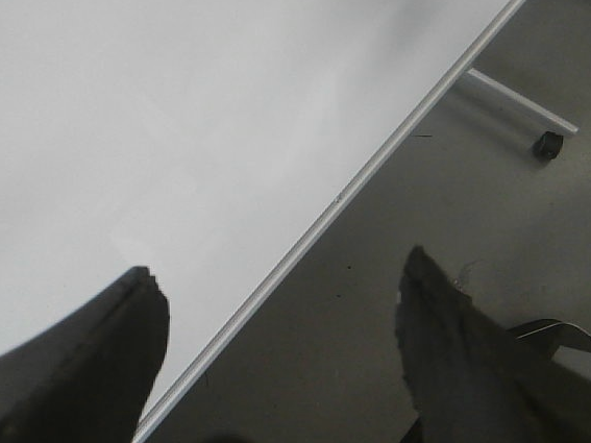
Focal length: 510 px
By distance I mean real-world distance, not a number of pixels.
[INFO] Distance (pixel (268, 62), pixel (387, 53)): 134 millimeters.
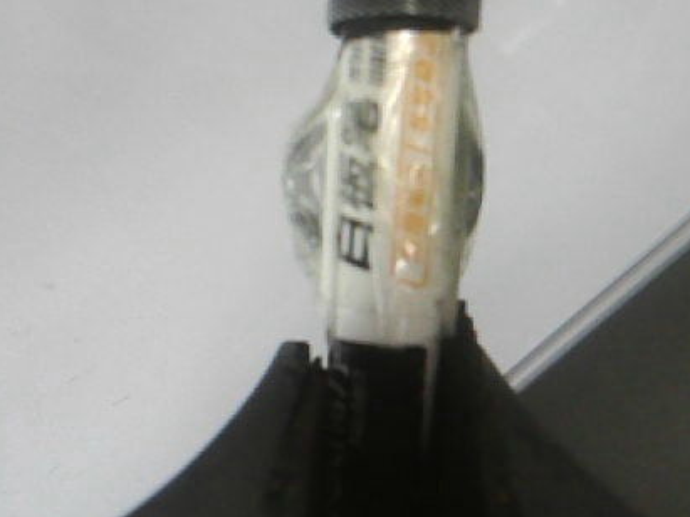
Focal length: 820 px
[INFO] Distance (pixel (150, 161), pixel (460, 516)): 249 millimeters.
